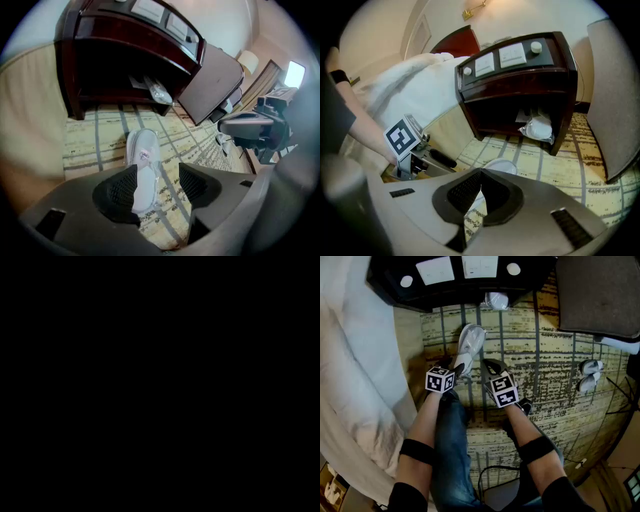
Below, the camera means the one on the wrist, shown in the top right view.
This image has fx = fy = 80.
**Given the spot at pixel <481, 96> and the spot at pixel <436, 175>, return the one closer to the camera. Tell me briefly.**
the spot at pixel <436, 175>

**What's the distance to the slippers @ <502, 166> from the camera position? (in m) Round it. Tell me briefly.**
0.30 metres.

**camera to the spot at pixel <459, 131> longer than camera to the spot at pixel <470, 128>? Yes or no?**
No

